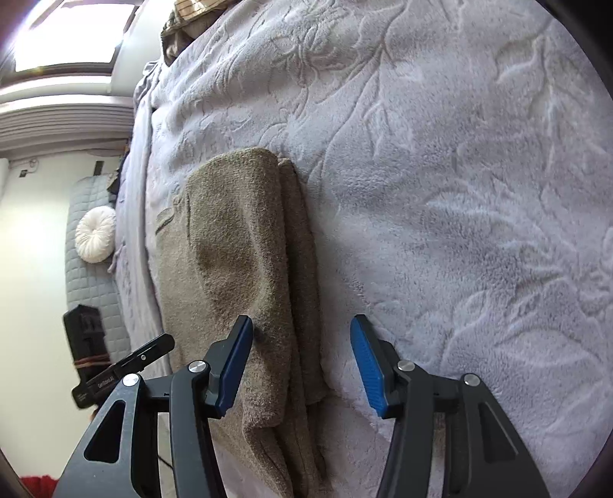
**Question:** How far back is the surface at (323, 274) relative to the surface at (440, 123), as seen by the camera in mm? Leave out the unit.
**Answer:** 60

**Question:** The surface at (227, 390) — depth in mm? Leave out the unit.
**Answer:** 71

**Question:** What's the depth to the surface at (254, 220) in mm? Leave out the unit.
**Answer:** 122

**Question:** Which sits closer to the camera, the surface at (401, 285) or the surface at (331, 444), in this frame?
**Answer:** surface at (401, 285)

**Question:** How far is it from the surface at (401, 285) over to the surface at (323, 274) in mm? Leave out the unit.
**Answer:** 45

